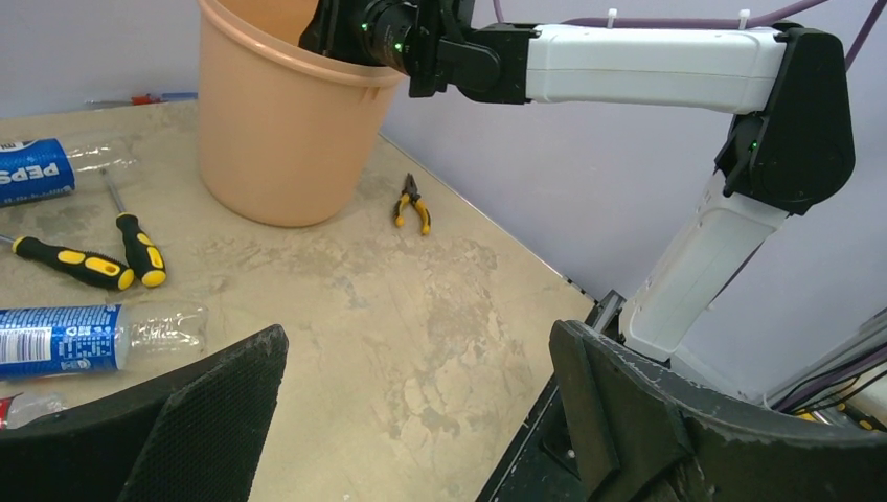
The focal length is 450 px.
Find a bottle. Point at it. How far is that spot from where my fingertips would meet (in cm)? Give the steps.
Where the fingertips would meet: pixel (426, 327), depth ≈ 14.8 cm
Bottle: pixel (60, 340), depth ≈ 34.2 cm
Ahead = object depth - fingertip depth = 34.2 - 14.8 = 19.4 cm
Right of the fingertips ≈ -29.1 cm
Down from the fingertips ≈ 4.3 cm
Total distance = √(ahead² + right² + down²) = √(19.4² + (-29.1)² + 4.3²) = 35.2 cm
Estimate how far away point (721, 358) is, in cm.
75.5
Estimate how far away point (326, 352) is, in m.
0.496
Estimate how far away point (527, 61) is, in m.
0.361
